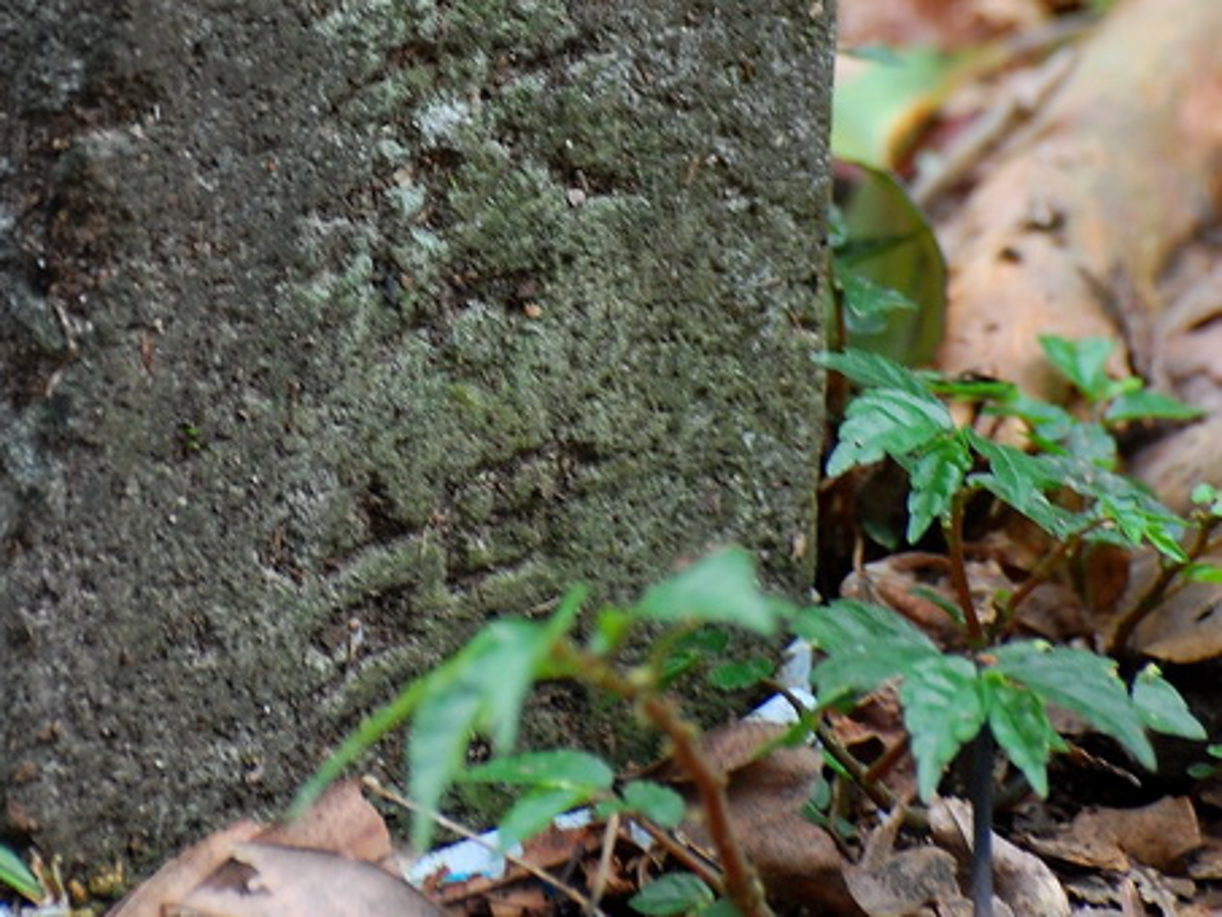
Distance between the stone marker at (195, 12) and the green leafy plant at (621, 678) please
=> 10.7 cm
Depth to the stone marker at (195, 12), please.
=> 53.4 cm
